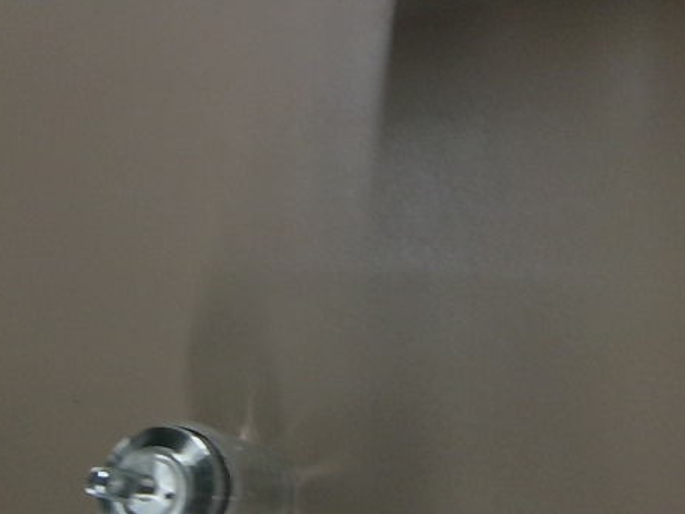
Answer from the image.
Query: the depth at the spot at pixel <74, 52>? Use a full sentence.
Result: The spot at pixel <74, 52> is at a depth of 556 mm.
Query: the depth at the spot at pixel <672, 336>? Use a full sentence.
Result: The spot at pixel <672, 336> is at a depth of 449 mm.
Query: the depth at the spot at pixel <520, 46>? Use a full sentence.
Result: The spot at pixel <520, 46> is at a depth of 523 mm.
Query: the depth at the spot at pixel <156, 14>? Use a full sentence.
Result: The spot at pixel <156, 14> is at a depth of 561 mm.
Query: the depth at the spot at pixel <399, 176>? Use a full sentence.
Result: The spot at pixel <399, 176> is at a depth of 498 mm.
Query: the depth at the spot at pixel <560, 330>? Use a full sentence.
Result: The spot at pixel <560, 330> is at a depth of 455 mm.
